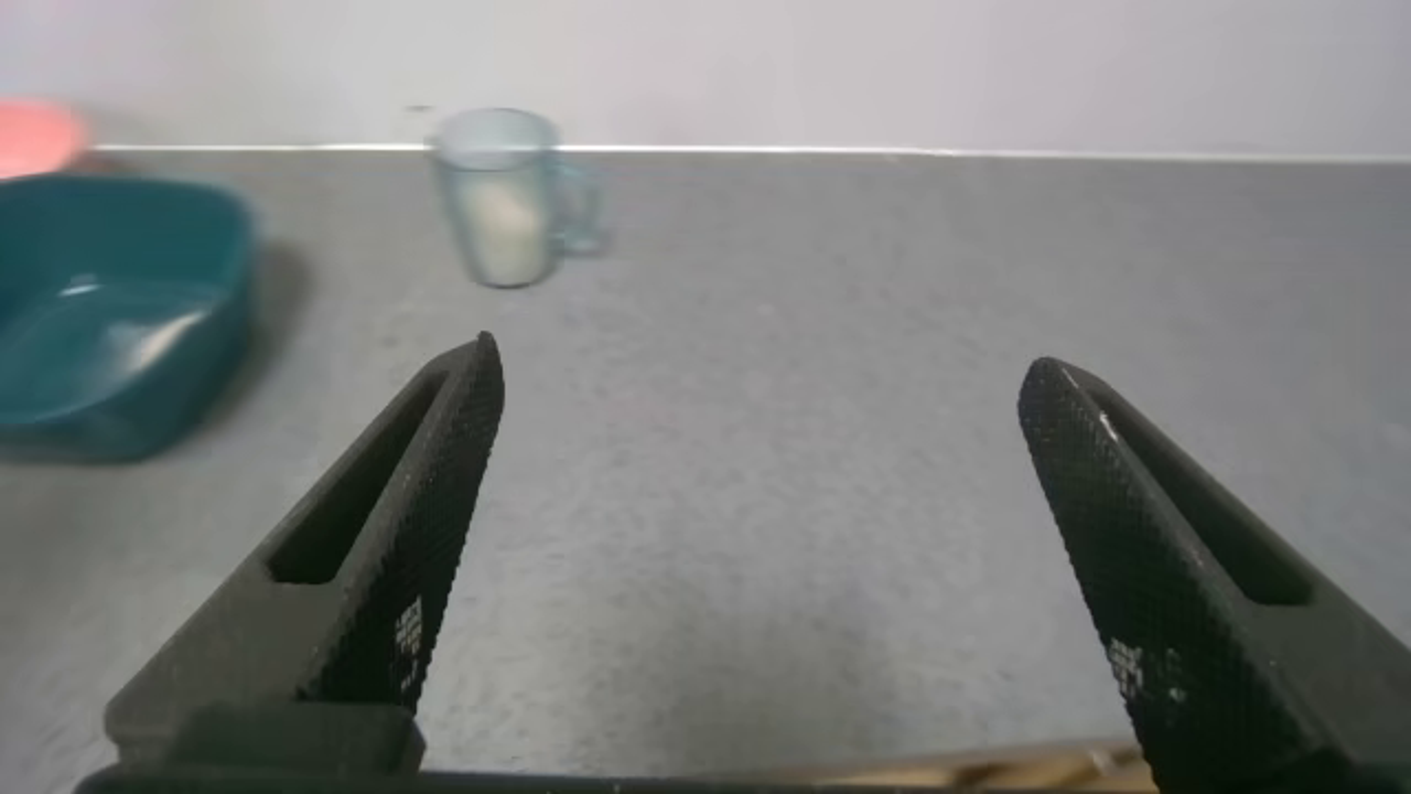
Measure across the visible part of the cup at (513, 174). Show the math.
Real size ≈ 12.7 cm
Opposite edges: (490, 108), (548, 274)
Size in pixels = √((548 - 490)² + (274 - 108)²) = 176 px
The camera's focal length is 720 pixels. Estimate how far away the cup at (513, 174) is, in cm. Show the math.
Distance from the camera = focal length · real size / size in pixels = 720 · 12.7 / 176 = 52.0 cm
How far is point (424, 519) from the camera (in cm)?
8.8
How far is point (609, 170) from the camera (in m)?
0.67
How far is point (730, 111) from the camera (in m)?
0.68
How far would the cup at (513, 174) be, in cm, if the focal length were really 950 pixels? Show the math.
Distance from the camera = focal length · real size / size in pixels = 950 · 12.7 / 176 = 68.6 cm
